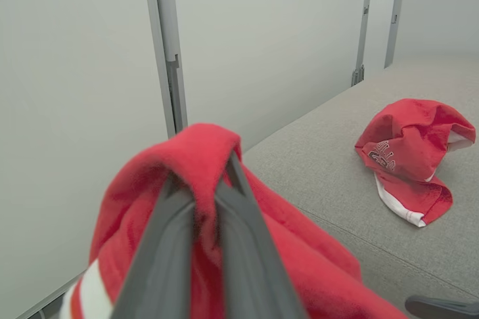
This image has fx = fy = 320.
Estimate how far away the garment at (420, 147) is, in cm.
45.6
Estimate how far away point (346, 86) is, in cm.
151.7
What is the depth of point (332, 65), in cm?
136.8
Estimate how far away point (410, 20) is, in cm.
130.5
